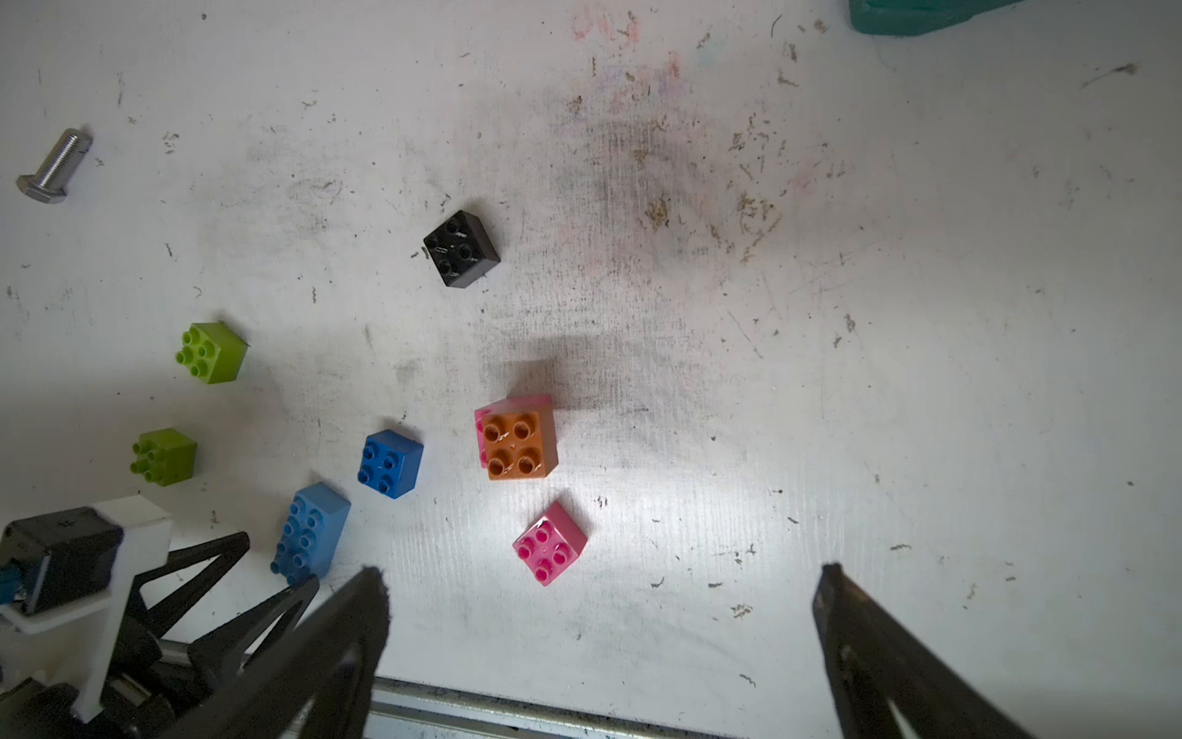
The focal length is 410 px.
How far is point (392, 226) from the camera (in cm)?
28.1
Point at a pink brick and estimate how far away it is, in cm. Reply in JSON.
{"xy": [551, 542], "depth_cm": 24.9}
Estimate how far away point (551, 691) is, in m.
0.278
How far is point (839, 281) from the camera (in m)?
0.221
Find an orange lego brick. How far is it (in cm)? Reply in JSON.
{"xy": [519, 440], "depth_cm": 20.2}
